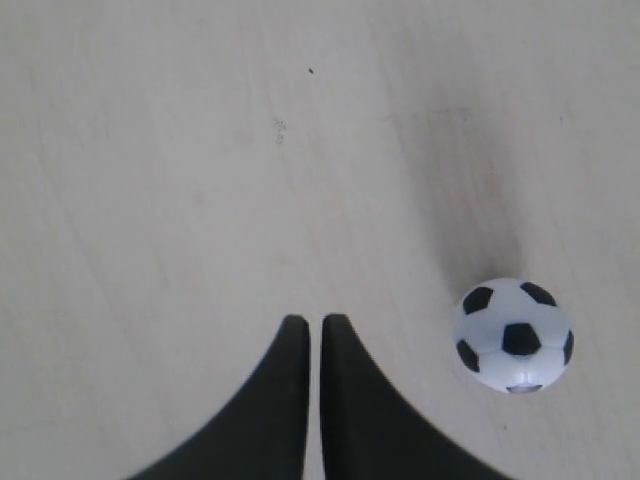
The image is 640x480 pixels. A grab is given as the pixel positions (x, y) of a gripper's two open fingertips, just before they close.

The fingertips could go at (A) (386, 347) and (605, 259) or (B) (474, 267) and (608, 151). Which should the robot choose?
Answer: A

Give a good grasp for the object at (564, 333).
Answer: [[433, 367], [568, 267]]

